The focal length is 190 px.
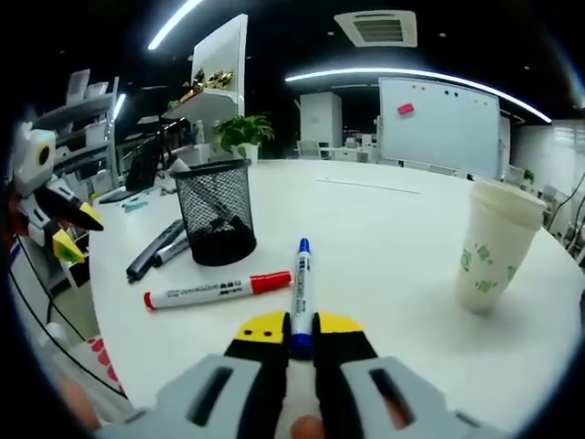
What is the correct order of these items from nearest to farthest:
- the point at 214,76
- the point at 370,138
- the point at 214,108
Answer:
1. the point at 214,76
2. the point at 214,108
3. the point at 370,138

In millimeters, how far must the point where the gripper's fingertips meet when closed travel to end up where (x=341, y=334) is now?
54

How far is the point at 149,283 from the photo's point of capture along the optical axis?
0.472 ft

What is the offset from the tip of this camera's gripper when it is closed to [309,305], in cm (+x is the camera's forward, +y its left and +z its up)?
(-0.4, 0.6, -0.3)

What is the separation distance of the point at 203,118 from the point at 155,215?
137.0cm

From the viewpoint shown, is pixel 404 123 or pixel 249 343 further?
pixel 404 123

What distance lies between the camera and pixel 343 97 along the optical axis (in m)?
5.081

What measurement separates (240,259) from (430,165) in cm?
128.9

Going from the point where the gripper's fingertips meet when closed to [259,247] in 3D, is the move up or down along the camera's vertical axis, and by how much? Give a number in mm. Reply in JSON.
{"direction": "up", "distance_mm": 23}

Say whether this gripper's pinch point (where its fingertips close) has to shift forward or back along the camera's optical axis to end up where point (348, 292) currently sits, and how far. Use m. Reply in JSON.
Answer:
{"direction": "forward", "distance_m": 0.019}

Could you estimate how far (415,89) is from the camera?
877mm

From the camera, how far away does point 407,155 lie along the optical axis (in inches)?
42.71

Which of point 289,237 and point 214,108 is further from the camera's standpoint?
point 214,108

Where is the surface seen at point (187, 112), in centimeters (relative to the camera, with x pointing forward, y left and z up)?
(120.2, 93.2, 88.6)

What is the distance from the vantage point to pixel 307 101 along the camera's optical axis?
5203mm

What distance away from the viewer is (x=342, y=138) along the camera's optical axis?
573.0cm

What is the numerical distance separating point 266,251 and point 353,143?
18.793ft

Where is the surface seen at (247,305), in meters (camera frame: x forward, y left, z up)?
(0.135, 0.042, -0.066)

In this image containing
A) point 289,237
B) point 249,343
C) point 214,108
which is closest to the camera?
point 249,343

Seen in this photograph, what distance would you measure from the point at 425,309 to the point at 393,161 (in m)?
1.311

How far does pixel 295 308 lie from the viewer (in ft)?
0.389

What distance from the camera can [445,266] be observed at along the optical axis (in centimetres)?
16.0

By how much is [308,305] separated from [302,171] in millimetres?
681

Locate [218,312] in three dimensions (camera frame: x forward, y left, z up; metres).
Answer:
(0.125, 0.063, -0.071)

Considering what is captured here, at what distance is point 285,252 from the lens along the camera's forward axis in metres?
0.207

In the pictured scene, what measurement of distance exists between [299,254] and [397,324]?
107 mm

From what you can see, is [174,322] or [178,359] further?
[174,322]
